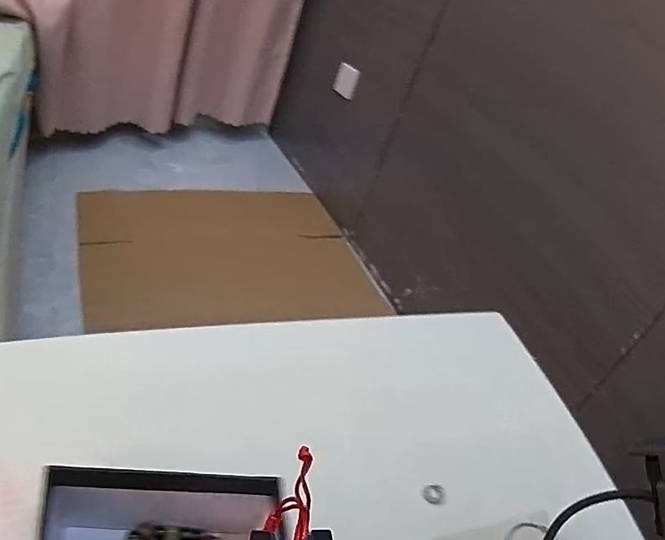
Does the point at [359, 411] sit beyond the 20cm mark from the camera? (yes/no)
yes
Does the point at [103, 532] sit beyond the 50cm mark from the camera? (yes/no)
no
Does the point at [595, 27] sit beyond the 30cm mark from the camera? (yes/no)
yes
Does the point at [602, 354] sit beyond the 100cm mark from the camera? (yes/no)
no
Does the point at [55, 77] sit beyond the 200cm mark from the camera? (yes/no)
no
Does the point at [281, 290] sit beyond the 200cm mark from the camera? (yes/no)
no
